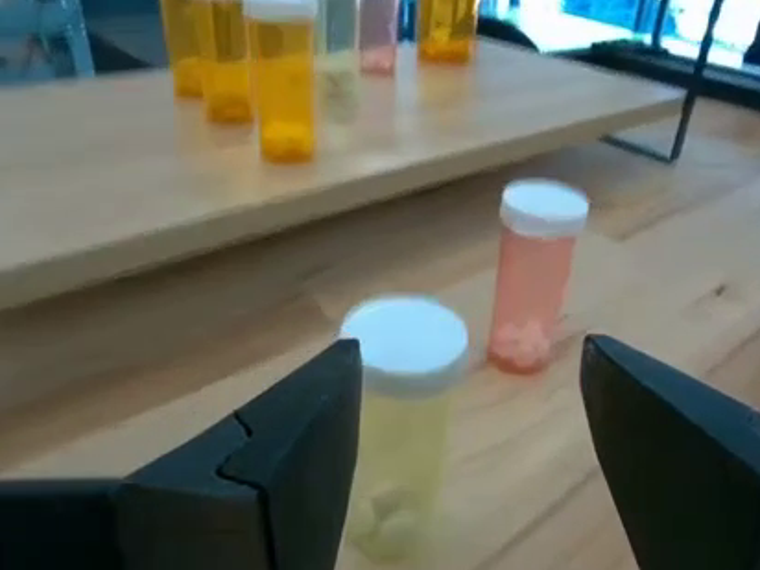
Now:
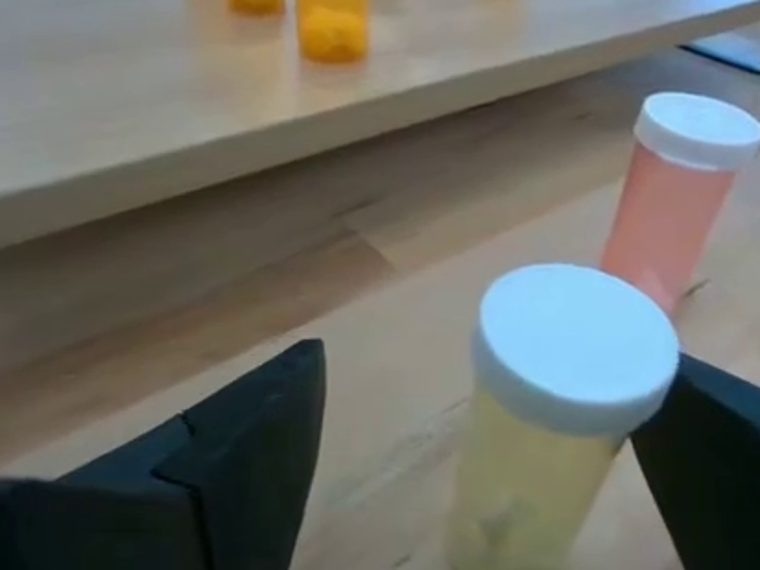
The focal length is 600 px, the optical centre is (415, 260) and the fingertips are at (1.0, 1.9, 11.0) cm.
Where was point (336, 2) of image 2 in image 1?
[289, 116]
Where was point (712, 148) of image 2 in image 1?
[552, 221]
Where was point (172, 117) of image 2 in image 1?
[159, 204]
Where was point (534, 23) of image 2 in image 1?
[466, 124]
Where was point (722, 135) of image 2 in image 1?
[559, 211]
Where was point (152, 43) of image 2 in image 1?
[146, 148]
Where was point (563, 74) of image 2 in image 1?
[480, 166]
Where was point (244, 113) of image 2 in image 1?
[216, 201]
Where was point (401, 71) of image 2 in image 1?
[348, 166]
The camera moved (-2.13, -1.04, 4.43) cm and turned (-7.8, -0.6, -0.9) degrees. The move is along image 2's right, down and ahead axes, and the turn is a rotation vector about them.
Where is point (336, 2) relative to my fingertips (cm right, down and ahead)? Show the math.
Same point in image 1: (289, 116)
Lens distortion: small
Without the rotation = (289, 116) rotated by (7.8, 0.6, 0.9) degrees = (293, 25)
Parallax in x = 293 - 336 = -43 px
Pixels from centre = 293 - 415 = -122 px
Depth = (focal length * move right - pixels from centre * move ahead) / parallax = (600 * (-2.13) - (-122) * 4.43) / (-43) = (-1278 - (-540.46)) / (-43) = -737.54 / (-43) = 17.2 cm
Right of the camera = (x - centre x) * depth / focal length = (336 - 415) * 17.2 / 600 = -2.3 cm
Down from the camera = (y - centre y) * depth / focal length = (2 - 260) * 17.2 / 600 = -7.4 cm
From the fingertips = (right, down, depth) - fingertips = (-2.3, -7.4, 17.2) - (1.0, 1.9, 11.0) = (-3.3, -9.3, 6.2) cm
Is that point where the fingertips would close? no
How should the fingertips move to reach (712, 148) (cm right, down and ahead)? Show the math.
Same point in image 1: (552, 221)
Lens distortion: small
Without the rotation = (552, 221) rotated by (7.8, 0.6, 0.9) degrees = (562, 140)
Parallax in x = 562 - 712 = -150 px
Pixels from centre = 562 - 415 = 147 px
Depth = (focal length * move right - pixels from centre * move ahead) / parallax = (600 * (-2.13) - 147 * 4.43) / (-150) = (-1278 - 651.21) / (-150) = -1929.21 / (-150) = 12.9 cm
Right of the camera = (x - centre x) * depth / focal length = (712 - 415) * 12.9 / 600 = 6.4 cm
Down from the camera = (y - centre y) * depth / focal length = (148 - 260) * 12.9 / 600 = -2.4 cm
From the fingertips = (right, down, depth) - fingertips = (6.4, -2.4, 12.9) - (1.0, 1.9, 11.0) = (5.4, -4.3, 1.9) cm
Is that point where the fingertips would close? no
